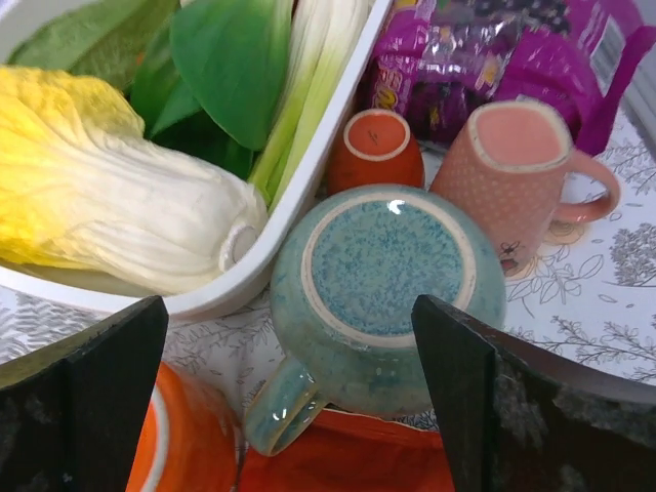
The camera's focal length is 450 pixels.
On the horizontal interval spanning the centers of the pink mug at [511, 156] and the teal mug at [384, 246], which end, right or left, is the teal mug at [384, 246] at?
left
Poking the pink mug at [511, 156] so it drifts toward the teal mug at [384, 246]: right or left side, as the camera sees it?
right
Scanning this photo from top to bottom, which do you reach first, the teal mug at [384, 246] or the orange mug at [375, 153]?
the orange mug
